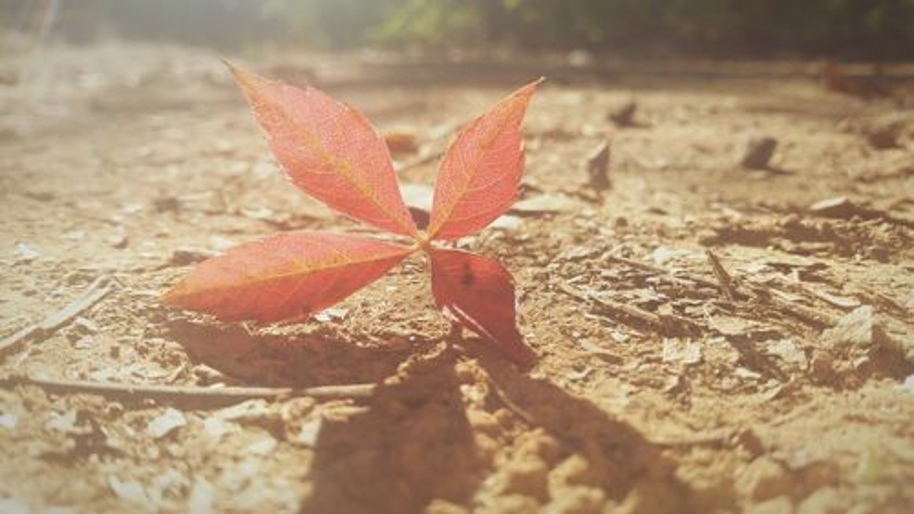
Query: Report the depth value at the red leaf seen at column 284, row 277. (in millimetres) Just the number.
Result: 204
Query: Roughly how long would you say the red leaf seen at column 284, row 277 is? (in millimetres) Just the number.
Result: 50
